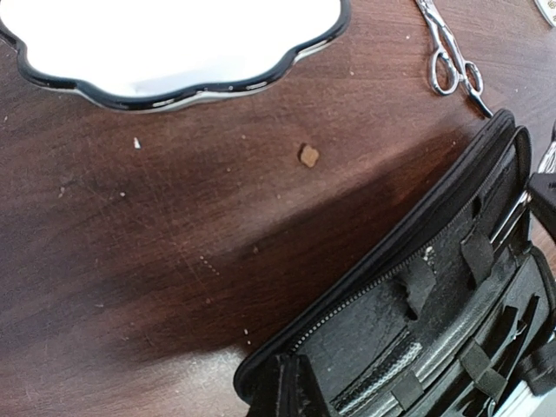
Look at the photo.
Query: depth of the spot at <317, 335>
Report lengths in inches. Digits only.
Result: 4.5
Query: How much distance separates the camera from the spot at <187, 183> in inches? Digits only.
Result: 4.5
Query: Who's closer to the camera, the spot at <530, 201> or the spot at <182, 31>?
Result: spot at <182, 31>
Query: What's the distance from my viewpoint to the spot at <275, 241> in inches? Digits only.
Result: 5.0
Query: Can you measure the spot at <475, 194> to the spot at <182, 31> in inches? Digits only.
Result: 5.3
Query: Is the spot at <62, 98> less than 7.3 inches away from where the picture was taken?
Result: yes
